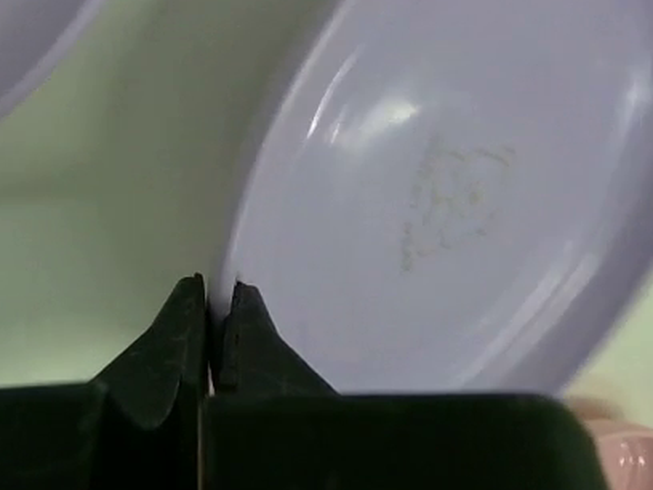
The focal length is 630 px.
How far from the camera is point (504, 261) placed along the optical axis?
0.730ft

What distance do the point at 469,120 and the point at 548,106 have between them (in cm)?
2.8

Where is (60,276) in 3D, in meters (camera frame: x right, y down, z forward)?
(-0.072, 0.009, 0.164)

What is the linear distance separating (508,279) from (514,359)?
1.31 inches

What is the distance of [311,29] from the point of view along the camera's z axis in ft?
0.509

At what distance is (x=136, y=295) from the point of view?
0.178 meters

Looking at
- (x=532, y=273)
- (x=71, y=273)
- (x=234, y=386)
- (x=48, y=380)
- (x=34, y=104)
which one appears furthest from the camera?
(x=532, y=273)

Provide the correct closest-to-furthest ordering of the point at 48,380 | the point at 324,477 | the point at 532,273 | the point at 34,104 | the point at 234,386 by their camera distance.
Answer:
the point at 324,477 → the point at 234,386 → the point at 34,104 → the point at 48,380 → the point at 532,273

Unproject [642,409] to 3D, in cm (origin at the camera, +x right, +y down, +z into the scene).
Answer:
(16.6, 8.6, 35.1)

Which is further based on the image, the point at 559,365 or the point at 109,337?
the point at 559,365

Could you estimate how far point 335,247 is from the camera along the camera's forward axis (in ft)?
0.591

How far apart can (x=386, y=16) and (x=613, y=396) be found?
0.254m

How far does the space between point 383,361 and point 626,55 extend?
4.79 inches

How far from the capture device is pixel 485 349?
23.7 centimetres

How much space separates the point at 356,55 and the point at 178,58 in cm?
4.4

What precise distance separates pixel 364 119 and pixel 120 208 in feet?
0.226

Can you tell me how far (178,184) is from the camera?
16.5 centimetres

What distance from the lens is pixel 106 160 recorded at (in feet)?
0.502

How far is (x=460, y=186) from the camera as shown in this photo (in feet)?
0.642

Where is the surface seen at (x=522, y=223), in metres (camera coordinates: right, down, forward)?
(0.065, -0.007, 0.216)

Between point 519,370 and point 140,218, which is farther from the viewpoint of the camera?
point 519,370

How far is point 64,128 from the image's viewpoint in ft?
0.474

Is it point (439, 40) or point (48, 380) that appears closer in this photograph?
point (439, 40)
